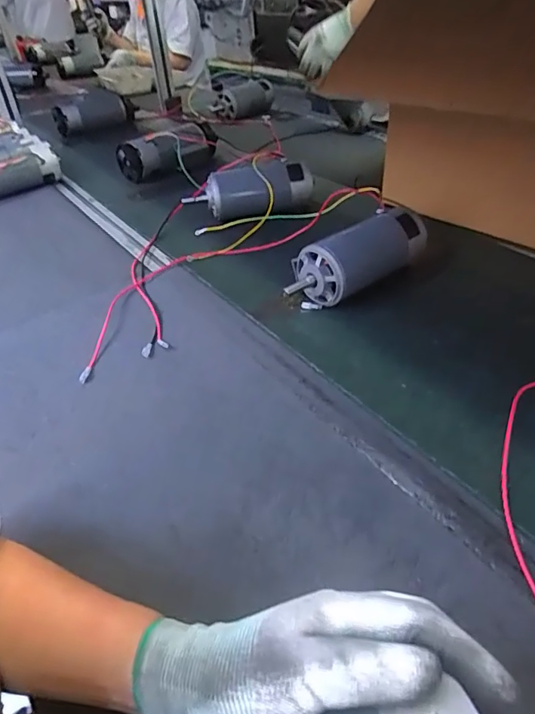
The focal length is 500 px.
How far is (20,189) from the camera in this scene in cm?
109.9

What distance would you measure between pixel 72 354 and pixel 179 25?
247.8 cm

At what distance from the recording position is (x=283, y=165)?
91.6 cm

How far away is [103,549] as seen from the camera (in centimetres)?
40.5

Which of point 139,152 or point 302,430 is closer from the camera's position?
point 302,430

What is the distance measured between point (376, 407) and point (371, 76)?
44.7 cm

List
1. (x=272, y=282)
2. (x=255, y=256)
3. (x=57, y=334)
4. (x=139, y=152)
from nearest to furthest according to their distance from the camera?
(x=57, y=334) → (x=272, y=282) → (x=255, y=256) → (x=139, y=152)

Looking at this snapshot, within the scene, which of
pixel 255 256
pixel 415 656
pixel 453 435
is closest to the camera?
pixel 415 656

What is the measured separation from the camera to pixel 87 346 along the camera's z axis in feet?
2.046

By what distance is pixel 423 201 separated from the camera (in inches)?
32.49

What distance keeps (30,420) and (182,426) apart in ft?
0.553

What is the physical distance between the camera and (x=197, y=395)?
0.543 metres

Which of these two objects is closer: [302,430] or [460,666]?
[460,666]

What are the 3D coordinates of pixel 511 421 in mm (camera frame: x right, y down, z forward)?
(230, 61, 472)

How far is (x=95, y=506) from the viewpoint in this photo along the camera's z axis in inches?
17.40

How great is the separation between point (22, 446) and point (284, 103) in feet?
5.055

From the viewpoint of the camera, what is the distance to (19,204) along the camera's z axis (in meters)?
1.080

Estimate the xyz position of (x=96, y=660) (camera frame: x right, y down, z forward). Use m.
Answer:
(-0.093, 0.166, 0.275)

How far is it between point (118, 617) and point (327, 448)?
9.44 inches

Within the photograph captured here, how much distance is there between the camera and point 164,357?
1.992ft

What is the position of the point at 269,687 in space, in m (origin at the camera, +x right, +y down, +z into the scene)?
(0.001, 0.148, 0.224)

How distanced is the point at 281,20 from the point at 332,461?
1.657m

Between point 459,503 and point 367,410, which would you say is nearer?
point 459,503
